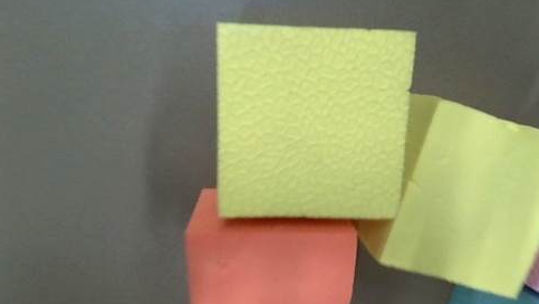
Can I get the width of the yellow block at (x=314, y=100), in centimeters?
Close to 5.8 cm.
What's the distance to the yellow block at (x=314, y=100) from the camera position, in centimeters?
It's roughly 12.9 cm from the lens.
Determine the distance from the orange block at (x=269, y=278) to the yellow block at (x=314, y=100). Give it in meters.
0.058 m or so.
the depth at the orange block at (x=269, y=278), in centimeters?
14.1 cm or so.
